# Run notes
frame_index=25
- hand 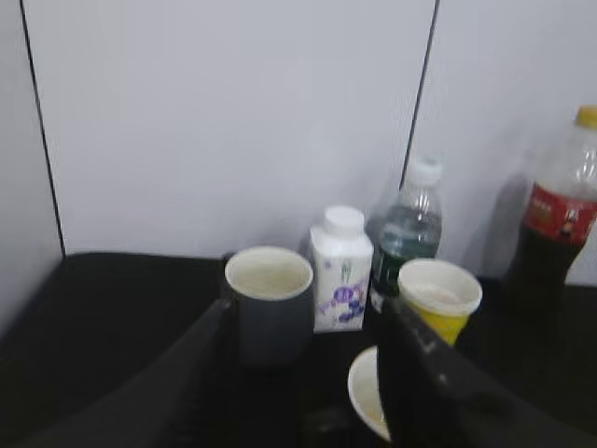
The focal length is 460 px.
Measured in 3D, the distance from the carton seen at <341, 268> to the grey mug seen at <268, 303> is 9.2 centimetres.
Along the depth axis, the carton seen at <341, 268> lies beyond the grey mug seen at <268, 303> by 6.0 centimetres.
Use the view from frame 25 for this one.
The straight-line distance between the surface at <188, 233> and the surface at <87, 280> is 12.3 centimetres.
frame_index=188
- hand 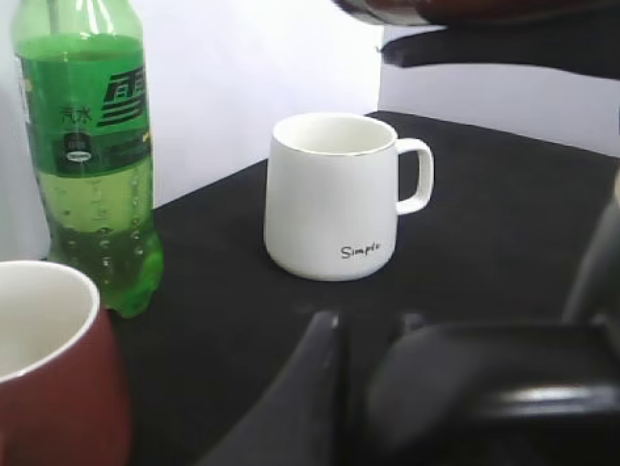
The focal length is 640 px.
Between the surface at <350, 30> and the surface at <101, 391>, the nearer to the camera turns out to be the surface at <101, 391>.
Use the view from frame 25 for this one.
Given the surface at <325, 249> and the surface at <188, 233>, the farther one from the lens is the surface at <188, 233>.
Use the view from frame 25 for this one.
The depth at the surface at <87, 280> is 51.8 centimetres.
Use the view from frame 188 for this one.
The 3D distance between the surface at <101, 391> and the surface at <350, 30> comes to 51.2 centimetres.
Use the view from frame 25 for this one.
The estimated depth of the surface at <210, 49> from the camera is 47.4 centimetres.
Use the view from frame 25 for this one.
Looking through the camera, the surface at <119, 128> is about 51.2 centimetres away.
